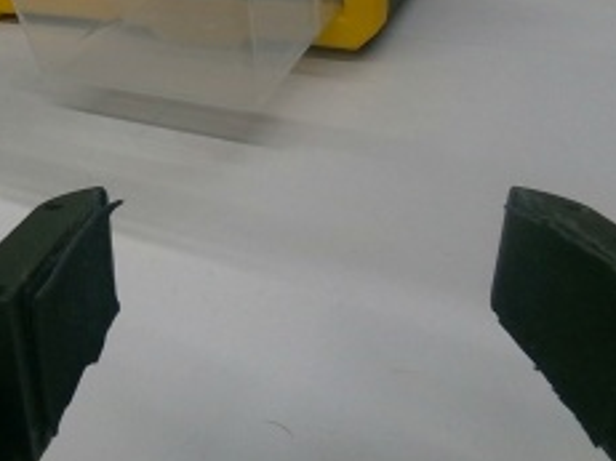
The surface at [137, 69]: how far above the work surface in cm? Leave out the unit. 3.3
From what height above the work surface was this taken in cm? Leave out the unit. 13.7
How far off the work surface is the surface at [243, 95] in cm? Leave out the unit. 2.7
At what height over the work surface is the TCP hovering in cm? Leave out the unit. 6.0
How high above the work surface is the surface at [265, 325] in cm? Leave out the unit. 0.0
